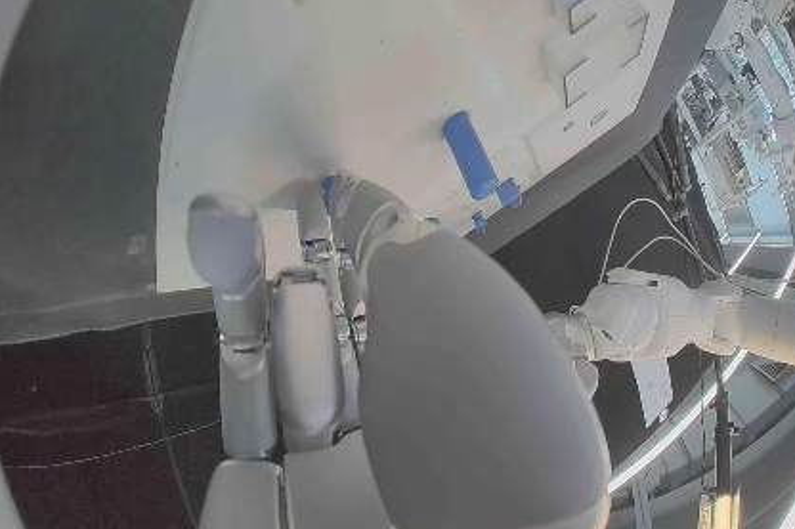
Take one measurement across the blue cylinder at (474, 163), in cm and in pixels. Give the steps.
Real span ≈ 4.2 cm
Edges: (453, 116), (488, 195)
Apparent span = sqrt((488 - 453)^2 + (195 - 116)^2) = 86 px
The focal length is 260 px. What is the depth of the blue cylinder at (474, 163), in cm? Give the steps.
Depth = focal length * real span / apparent span = 260 * 4.2 / 86 = 12.7 cm
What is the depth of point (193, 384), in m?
0.52
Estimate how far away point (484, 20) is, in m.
0.10
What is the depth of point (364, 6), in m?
0.07
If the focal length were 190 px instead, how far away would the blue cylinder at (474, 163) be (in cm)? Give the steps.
Depth = focal length * real span / apparent span = 190 * 4.2 / 86 = 9.3 cm
